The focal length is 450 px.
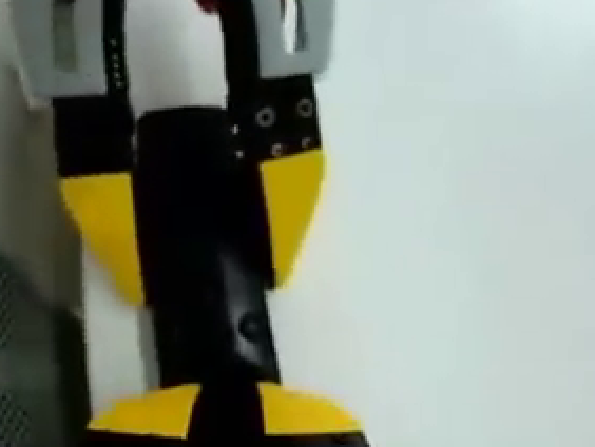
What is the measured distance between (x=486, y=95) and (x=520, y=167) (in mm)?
43

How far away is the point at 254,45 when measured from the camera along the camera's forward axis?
11.9 centimetres

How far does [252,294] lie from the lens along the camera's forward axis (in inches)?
5.39

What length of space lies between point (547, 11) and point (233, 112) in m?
0.288

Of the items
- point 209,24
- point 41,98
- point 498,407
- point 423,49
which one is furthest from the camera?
point 423,49

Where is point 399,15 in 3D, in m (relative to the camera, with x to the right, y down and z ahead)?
(0.061, -0.114, 0.228)

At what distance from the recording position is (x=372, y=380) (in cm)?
15.4

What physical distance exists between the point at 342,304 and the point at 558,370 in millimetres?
111

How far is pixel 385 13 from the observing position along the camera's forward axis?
0.226 meters

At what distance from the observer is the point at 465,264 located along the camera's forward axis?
0.590 ft

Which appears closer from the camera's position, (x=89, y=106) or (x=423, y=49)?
(x=89, y=106)

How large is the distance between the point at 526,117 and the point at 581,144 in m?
0.046

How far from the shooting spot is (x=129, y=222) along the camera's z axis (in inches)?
4.79

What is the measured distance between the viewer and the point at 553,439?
0.525 feet

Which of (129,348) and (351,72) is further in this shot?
(351,72)

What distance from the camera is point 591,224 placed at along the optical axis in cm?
20.8

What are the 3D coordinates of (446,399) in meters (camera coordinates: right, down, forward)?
(0.059, 0.068, 0.157)

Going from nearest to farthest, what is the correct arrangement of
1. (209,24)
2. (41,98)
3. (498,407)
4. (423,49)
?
(41,98), (498,407), (209,24), (423,49)

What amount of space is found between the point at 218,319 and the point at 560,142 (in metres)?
0.211

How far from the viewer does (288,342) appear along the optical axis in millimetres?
152

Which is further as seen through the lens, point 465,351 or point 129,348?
point 465,351

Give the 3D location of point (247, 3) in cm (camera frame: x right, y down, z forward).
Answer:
(-1.2, -6.2, 11.5)

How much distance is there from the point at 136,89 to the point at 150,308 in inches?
3.78
